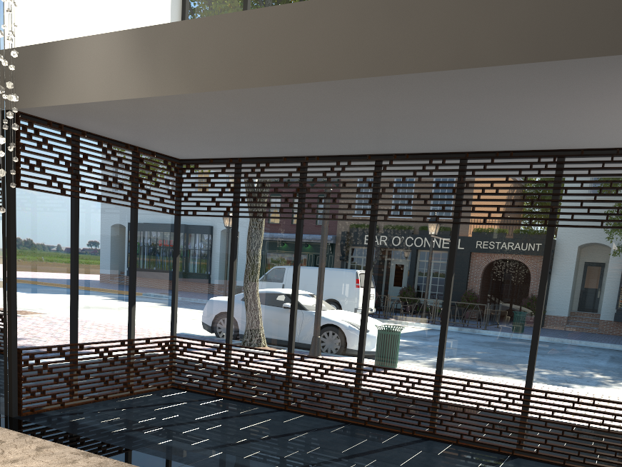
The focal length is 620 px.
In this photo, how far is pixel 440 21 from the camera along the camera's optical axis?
3.99 metres

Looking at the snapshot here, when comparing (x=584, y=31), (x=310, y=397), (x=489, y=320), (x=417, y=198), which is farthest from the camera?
(x=310, y=397)

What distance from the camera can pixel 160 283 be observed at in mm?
7584

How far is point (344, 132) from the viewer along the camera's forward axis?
572 cm

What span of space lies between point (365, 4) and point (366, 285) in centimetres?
299

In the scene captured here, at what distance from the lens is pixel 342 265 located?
6.71m

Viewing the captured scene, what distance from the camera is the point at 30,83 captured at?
570 cm

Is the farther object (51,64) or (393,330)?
(393,330)

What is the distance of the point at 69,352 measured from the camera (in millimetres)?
6346

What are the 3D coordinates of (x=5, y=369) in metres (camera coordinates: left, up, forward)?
(2.91, -1.26, 5.68)

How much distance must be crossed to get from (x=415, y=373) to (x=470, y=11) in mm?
3425

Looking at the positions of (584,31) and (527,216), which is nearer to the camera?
(584,31)

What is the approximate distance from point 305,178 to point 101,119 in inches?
85.3

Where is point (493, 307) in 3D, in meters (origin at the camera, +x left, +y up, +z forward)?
(-1.75, -0.70, 5.91)

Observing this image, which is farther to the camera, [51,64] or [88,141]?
[88,141]

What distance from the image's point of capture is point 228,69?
15.4 feet

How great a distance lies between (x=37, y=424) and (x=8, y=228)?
182 centimetres

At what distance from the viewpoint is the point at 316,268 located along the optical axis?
686 cm

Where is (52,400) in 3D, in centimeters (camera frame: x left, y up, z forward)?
(263, -165, 600)

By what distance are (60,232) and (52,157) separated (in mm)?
712

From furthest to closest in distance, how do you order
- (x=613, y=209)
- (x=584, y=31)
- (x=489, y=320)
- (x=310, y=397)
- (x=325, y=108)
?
(x=310, y=397) > (x=489, y=320) > (x=613, y=209) > (x=325, y=108) > (x=584, y=31)

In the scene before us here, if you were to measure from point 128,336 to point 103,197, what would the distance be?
1579 mm

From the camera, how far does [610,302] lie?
545 centimetres
